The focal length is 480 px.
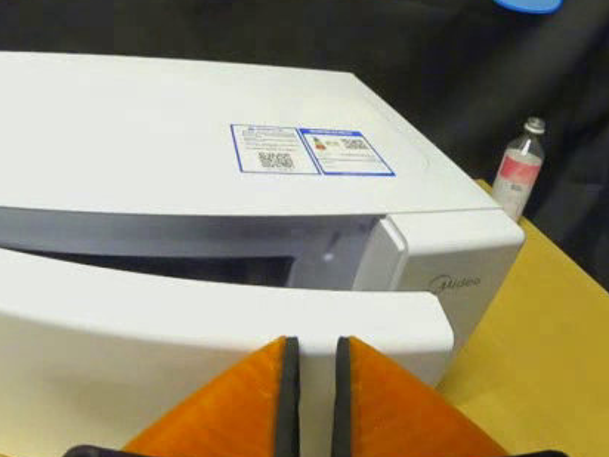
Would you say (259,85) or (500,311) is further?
(500,311)

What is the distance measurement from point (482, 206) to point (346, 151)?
86 millimetres

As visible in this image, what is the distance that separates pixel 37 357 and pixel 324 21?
1.927 ft

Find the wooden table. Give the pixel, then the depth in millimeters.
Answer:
(593, 369), 426 millimeters

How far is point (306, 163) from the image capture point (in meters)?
0.25

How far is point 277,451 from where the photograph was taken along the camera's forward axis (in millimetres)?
91

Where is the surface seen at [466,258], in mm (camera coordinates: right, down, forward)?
(77, 18, 218)

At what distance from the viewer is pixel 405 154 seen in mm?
276

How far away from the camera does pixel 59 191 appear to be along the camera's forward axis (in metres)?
0.19

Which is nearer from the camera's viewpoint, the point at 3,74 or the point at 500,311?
the point at 3,74

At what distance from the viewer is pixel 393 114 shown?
338 mm

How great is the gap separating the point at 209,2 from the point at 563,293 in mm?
630

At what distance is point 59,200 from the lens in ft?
0.61

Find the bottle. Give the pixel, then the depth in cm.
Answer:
(518, 166), 57.7 cm

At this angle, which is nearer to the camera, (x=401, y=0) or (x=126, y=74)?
(x=126, y=74)

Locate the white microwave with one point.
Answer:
(77, 193)

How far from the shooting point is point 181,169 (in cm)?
22.3

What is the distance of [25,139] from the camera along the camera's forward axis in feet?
0.72

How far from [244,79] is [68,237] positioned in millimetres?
225

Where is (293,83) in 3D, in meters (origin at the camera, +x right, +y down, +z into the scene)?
(-0.010, -0.133, 0.367)
